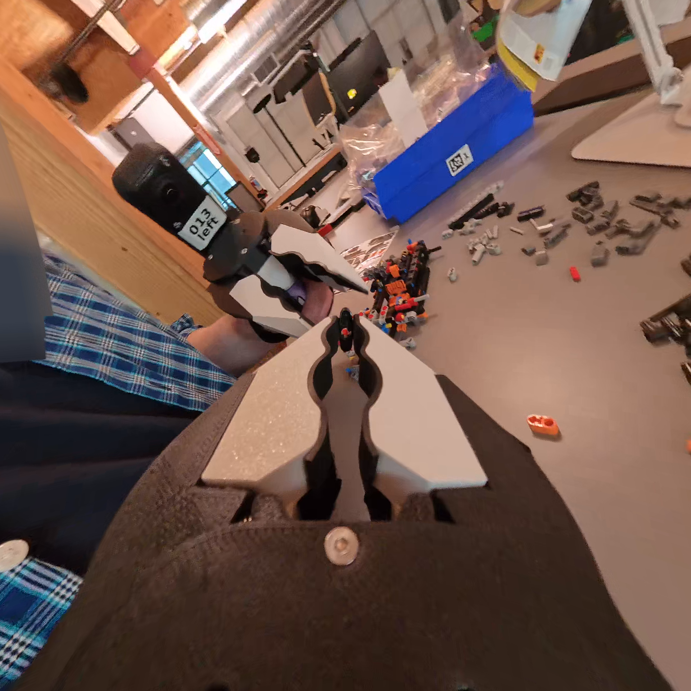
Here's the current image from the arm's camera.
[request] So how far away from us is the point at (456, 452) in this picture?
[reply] The depth is 70 mm.
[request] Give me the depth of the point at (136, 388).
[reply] Looks like 225 mm.
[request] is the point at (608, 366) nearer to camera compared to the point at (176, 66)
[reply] Yep.
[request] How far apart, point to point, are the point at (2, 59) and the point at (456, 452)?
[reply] It comes to 1058 mm.
